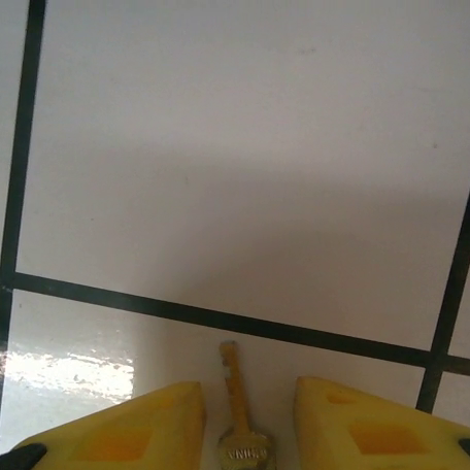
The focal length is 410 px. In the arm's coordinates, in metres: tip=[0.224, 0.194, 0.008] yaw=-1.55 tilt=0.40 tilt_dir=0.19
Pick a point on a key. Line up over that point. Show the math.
Key: pixel (241, 438)
Spot straight below the gripper: (247, 401)
Offset right in the image: about -0.001 m
Offset up in the image: about -0.009 m
Image right, in the arm's axes = (cos(yaw), sin(yaw)) = (cos(-1.55), sin(-1.55)) = (0.021, -1.000)
Image up, in the arm's axes = (-sin(yaw), cos(yaw)) = (1.000, 0.021)
Move = offset right * image right + offset up * image up = -0.001 * (0.021, -1.000) + (-0.009) * (1.000, 0.021) = (-0.009, 0.001) m
Goal = tip + move = (0.224, 0.194) + (-0.009, 0.001) = (0.215, 0.195) m
Length of the move = sqrt((-0.009)^2 + 0.001^2) = 0.009 m
Lined up to begin with (within 0.02 m)? 0.009 < 0.02, so yes
